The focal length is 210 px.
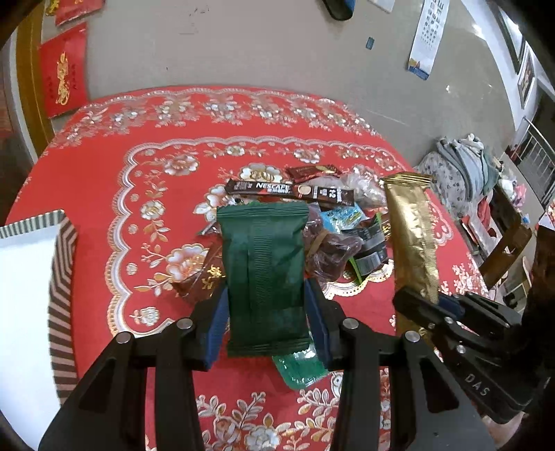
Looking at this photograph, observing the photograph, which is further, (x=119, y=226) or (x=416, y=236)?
(x=119, y=226)

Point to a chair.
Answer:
[503,250]

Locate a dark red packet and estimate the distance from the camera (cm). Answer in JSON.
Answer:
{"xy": [203, 278], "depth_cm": 15.2}

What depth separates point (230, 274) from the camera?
11.2 cm

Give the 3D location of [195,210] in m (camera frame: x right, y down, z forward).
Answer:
(-0.078, -0.019, 0.222)

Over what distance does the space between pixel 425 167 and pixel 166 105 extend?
135.6 centimetres

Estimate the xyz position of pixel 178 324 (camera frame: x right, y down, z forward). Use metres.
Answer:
(-0.036, 0.040, 0.076)

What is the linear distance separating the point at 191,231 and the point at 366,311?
19.8cm

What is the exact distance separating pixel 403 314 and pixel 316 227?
0.110m

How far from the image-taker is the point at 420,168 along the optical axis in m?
1.051

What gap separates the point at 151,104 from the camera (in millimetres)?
363

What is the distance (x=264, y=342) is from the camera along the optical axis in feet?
0.379

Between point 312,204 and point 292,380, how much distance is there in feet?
0.513

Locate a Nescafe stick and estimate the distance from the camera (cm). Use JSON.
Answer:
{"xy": [290, 191], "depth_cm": 23.4}

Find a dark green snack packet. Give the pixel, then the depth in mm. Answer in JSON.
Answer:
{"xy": [265, 274], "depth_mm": 115}

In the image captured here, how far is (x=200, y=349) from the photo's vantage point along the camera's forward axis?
0.222 feet

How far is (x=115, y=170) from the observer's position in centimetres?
23.1

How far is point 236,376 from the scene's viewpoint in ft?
0.446

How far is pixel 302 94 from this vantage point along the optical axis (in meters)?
0.574

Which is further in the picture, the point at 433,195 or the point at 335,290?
the point at 433,195

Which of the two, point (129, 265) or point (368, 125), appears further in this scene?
point (368, 125)
